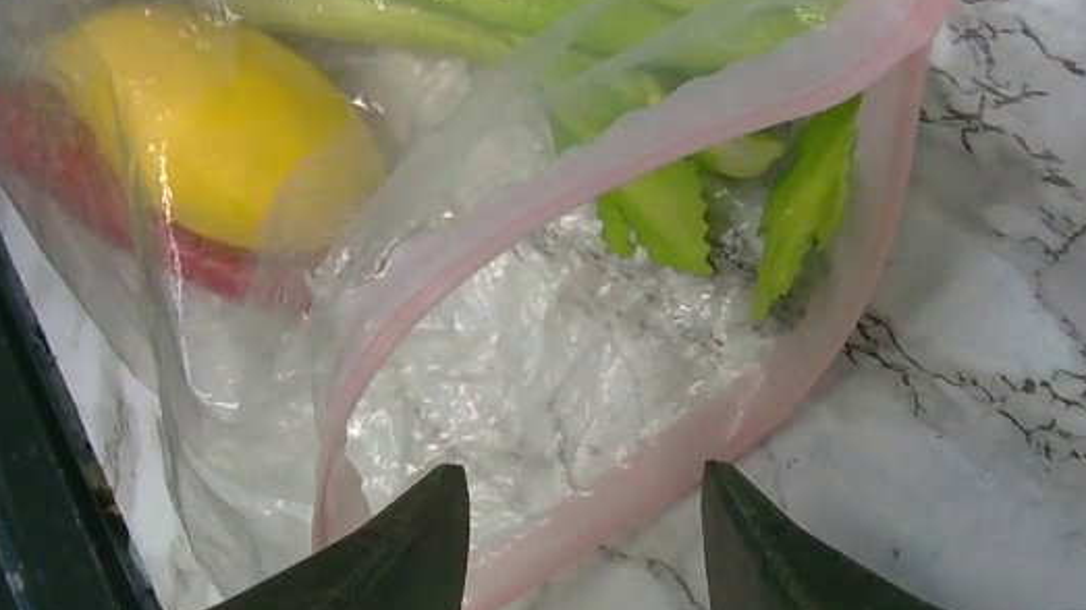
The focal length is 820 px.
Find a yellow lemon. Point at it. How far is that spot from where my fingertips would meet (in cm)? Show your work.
Where the fingertips would meet: at (582, 481), depth ≈ 14.9 cm
Yellow lemon: at (239, 140), depth ≈ 22.5 cm
Ahead = object depth − fingertip depth = 22.5 − 14.9 = 7.6 cm
Right of the fingertips ≈ -9.8 cm
Down from the fingertips ≈ -8.5 cm
Distance = √(ahead² + right² + down²) = √(7.6² + (-9.8)² + (-8.5)²) = 15.0 cm
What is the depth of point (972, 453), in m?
0.169
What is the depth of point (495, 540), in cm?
22.9
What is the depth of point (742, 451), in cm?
19.2
